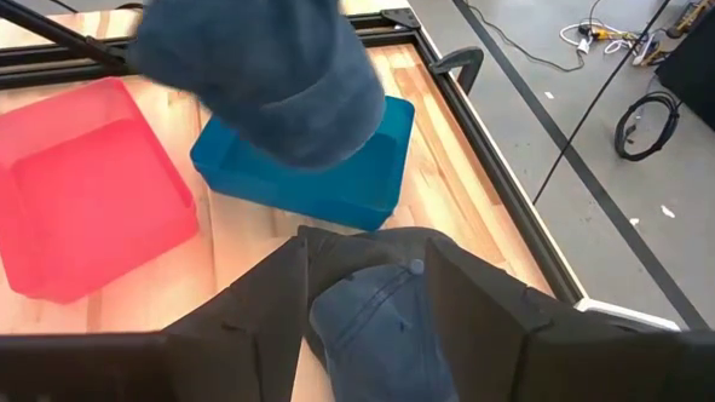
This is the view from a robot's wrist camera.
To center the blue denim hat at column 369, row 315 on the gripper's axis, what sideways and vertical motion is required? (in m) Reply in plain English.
Aligning the claw with the blue denim hat at column 369, row 315 in the gripper frame takes 0.022 m right and 0.177 m down.
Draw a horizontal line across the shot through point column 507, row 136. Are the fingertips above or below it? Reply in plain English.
In the shot, the fingertips are below point column 507, row 136.
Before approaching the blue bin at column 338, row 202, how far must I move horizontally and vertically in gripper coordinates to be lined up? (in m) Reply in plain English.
Aligning the claw with the blue bin at column 338, row 202 in the gripper's own frame takes 0.005 m left and 0.120 m down.
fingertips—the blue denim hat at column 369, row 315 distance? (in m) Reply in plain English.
Measured at the fingertips, my distance to the blue denim hat at column 369, row 315 is 0.264 m.
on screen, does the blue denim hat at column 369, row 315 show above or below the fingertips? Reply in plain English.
In the picture, the blue denim hat at column 369, row 315 is below the fingertips.
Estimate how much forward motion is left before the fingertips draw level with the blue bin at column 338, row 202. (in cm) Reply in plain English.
Counting only the direction the gripper points, the blue bin at column 338, row 202 is ahead of the jaw tips by 32.4 cm.
